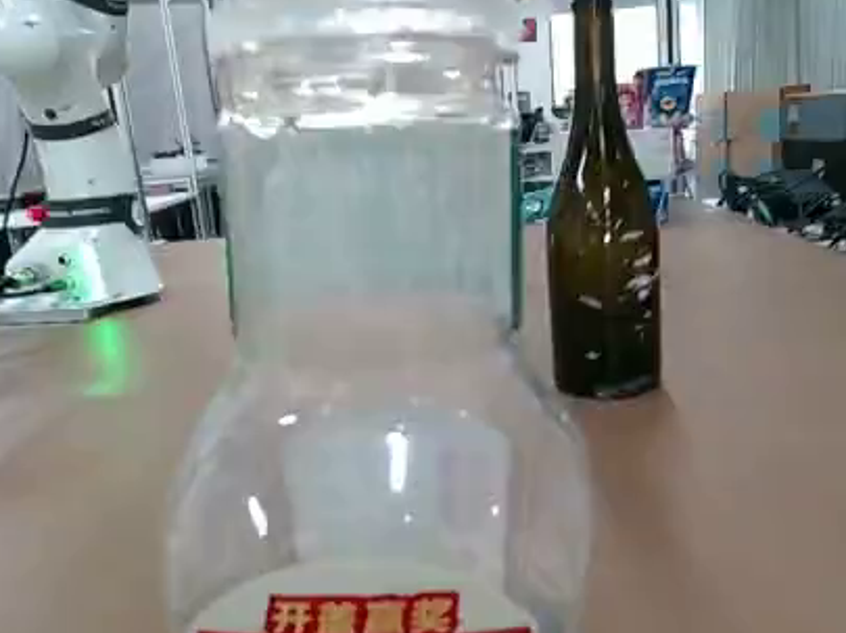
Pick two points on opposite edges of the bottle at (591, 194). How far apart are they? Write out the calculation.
Actual size ≈ 6.8 cm
Edges: (555, 195), (647, 193)
Size in pixels = √((647 − 555)² + (195 − 193)²) = 92 px
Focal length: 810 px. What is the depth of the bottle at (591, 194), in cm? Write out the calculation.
Depth = focal length × actual size ÷ size in pixels = 810 × 6.8 ÷ 92 = 59.9 cm
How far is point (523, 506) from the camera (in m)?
0.100
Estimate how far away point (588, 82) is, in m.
0.580
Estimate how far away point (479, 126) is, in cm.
10.2
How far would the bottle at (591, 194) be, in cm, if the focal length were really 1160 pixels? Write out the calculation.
Depth = focal length × actual size ÷ size in pixels = 1160 × 6.8 ÷ 92 = 85.7 cm
